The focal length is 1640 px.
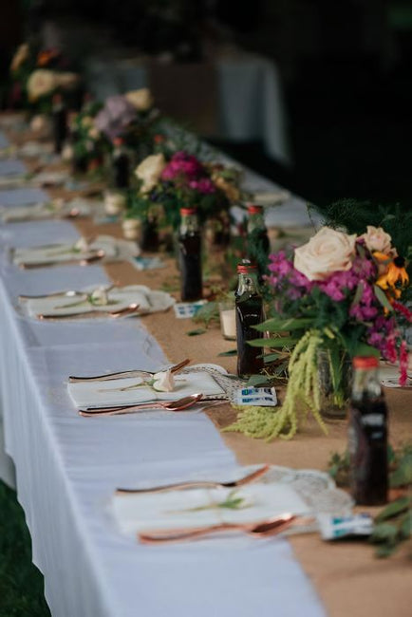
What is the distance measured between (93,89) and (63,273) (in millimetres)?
6928

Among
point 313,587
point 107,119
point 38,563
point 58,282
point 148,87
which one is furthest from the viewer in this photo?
point 148,87

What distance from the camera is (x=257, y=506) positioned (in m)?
2.35

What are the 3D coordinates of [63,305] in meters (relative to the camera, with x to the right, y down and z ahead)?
(-0.35, -0.01, 4.02)

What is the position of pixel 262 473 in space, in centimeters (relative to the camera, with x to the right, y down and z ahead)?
(9, 25, 252)

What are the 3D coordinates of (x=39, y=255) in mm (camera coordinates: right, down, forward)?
(-491, -155, 4826)

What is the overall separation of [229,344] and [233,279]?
0.63 m

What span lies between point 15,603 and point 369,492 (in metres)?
1.86

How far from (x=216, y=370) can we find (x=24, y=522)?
1567mm

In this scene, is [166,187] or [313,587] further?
[166,187]

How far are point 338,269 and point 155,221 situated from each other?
2180mm

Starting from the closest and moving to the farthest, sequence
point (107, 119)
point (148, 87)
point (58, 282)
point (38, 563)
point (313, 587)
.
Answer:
1. point (313, 587)
2. point (38, 563)
3. point (58, 282)
4. point (107, 119)
5. point (148, 87)

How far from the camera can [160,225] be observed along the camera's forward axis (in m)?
4.68

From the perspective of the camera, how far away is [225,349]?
3.54m

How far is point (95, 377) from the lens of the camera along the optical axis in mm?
3215

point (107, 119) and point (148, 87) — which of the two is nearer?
point (107, 119)

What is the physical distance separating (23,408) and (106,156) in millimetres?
3047

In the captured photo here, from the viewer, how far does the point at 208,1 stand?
17.3m

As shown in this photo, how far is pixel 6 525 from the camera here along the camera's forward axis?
4.70 metres

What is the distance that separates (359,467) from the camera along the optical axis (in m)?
2.36

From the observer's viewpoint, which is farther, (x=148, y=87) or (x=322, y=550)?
(x=148, y=87)

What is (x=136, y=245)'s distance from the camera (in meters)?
4.99

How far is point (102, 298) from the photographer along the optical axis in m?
4.00
